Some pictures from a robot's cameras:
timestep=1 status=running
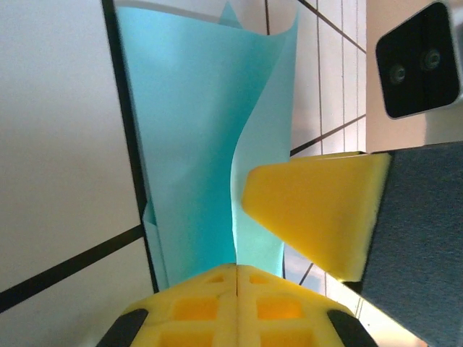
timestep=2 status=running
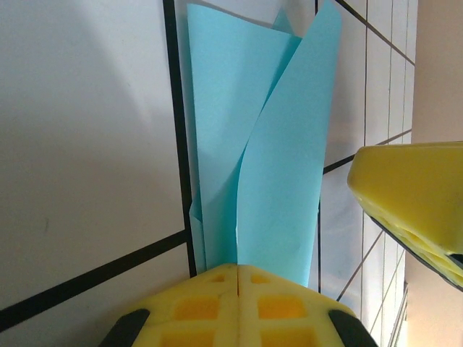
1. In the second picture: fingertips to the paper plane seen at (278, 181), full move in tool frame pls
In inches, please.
right by 0.7 inches, then up by 0.7 inches, then forward by 1.4 inches
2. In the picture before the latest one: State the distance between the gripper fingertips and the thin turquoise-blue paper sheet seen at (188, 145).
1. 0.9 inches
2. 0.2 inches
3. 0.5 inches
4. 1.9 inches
4. 1.9 inches
